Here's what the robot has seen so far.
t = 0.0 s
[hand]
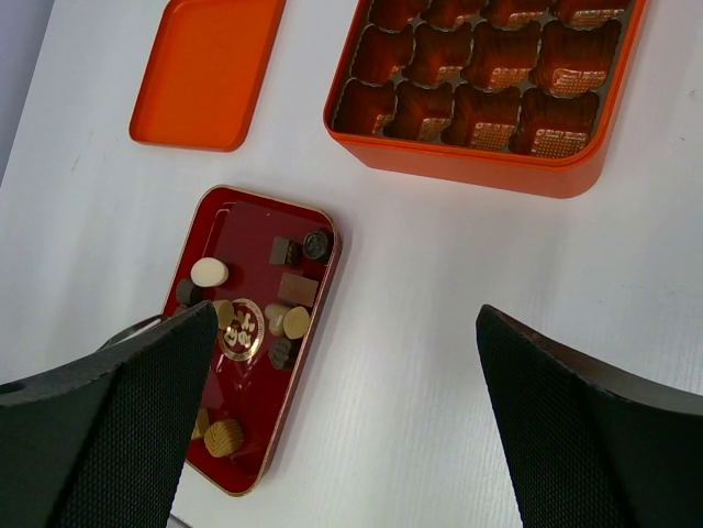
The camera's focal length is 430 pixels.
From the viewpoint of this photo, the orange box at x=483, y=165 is 10.3 in away.
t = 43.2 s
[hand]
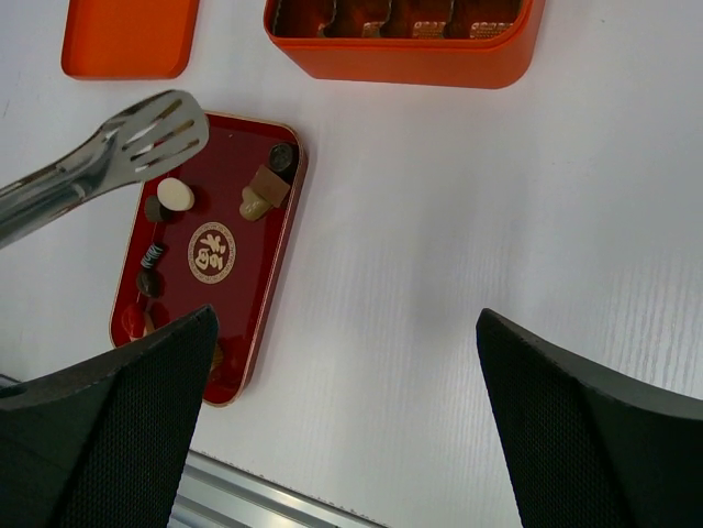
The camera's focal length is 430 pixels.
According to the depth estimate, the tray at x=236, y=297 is 14.8 in from the camera.
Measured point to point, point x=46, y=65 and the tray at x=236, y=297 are 16.0 in apart.
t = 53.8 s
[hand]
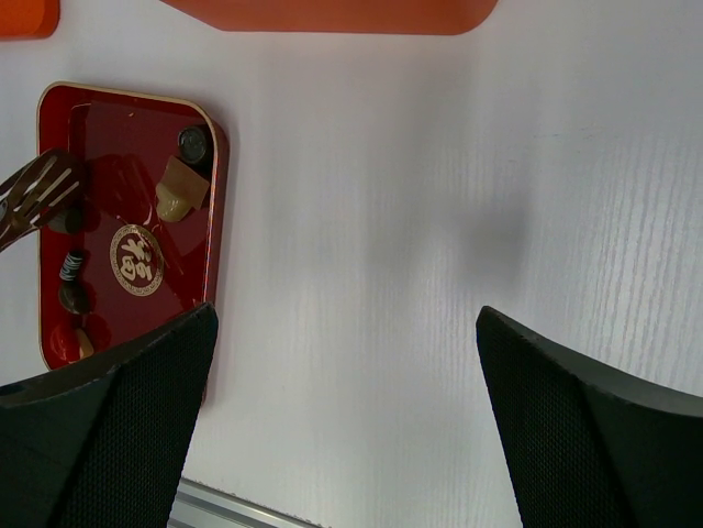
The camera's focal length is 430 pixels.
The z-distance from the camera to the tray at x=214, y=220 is 11.1 in.
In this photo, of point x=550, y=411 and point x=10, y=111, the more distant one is point x=10, y=111.
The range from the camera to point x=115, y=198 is 12.9 in.
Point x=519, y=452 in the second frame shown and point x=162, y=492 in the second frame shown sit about 3.6 in from each other.
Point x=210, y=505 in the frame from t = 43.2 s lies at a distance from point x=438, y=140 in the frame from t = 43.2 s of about 14.4 in.
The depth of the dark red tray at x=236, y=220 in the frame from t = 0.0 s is 16.1 in.
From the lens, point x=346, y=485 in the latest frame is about 11.5 in away.
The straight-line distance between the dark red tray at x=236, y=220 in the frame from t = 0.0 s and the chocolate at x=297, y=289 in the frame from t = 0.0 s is 4.5 in.
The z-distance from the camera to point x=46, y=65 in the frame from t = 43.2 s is 20.3 in.
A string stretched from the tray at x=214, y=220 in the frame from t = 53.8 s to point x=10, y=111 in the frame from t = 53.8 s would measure 9.3 in.
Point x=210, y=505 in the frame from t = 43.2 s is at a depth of 15.0 in.
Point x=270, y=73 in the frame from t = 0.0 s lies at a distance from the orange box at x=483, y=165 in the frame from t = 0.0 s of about 10.4 in.
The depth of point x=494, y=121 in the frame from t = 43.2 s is 11.6 in.
